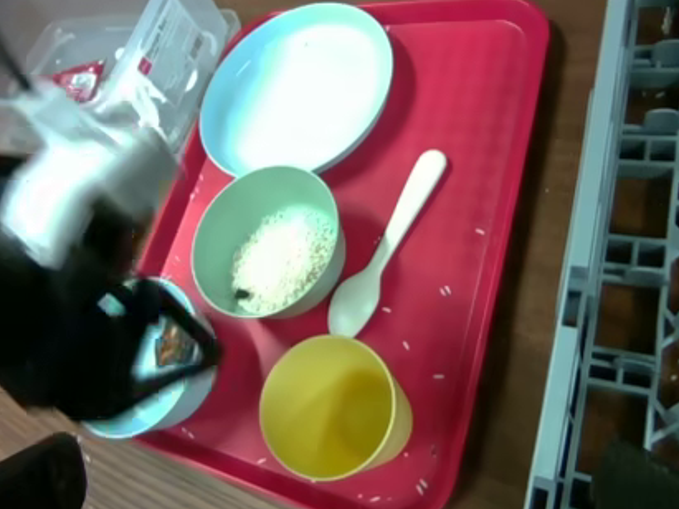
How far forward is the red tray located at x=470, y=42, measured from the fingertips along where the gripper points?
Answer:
Close to 15.7in.
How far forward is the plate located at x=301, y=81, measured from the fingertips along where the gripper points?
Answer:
Close to 17.2in.
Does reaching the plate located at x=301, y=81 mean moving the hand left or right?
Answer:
The plate located at x=301, y=81? left.
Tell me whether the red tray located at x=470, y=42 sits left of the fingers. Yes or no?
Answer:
no
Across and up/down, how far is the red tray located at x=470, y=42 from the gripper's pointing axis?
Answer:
You'd move 4.1in right and 2.2in up.
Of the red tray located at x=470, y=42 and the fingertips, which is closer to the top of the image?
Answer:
The red tray located at x=470, y=42 is nearer the top of the image than the fingertips.
